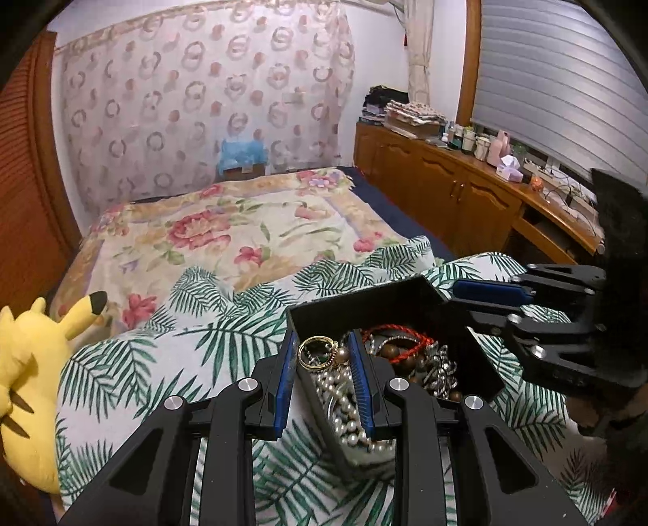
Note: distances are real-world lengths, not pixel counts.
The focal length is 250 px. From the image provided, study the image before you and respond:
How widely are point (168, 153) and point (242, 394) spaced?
1961 millimetres

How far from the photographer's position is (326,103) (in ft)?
5.358

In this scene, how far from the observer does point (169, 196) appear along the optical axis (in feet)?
3.530

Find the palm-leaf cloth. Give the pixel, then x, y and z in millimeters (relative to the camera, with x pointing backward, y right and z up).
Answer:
[170,356], at (-196, -146, -77)

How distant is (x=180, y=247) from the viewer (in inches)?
30.60

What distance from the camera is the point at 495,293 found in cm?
14.0

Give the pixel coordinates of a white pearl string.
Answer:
(344,413)

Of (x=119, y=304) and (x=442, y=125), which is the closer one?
(x=119, y=304)

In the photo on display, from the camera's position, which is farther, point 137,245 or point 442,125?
point 442,125

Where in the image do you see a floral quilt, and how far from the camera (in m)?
(227, 227), 0.889 m

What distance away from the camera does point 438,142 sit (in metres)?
1.351

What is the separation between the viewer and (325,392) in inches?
6.59

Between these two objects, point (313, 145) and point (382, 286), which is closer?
point (382, 286)

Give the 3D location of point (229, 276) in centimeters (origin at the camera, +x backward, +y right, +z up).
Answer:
(-67.4, -26.9, -0.4)

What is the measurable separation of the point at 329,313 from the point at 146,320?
557 millimetres

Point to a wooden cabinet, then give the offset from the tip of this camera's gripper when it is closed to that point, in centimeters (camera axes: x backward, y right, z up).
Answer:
(454, 186), offset (-110.0, 75.2, 54.7)

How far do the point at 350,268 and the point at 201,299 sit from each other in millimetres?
369

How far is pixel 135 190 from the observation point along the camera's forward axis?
1425 mm

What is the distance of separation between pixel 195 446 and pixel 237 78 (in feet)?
6.547

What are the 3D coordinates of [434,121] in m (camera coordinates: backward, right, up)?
(-1.336, 0.751, 1.046)

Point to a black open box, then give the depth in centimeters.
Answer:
(478, 356), 16.0 centimeters

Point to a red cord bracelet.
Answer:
(399, 336)

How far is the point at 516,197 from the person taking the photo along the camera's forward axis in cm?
88.6
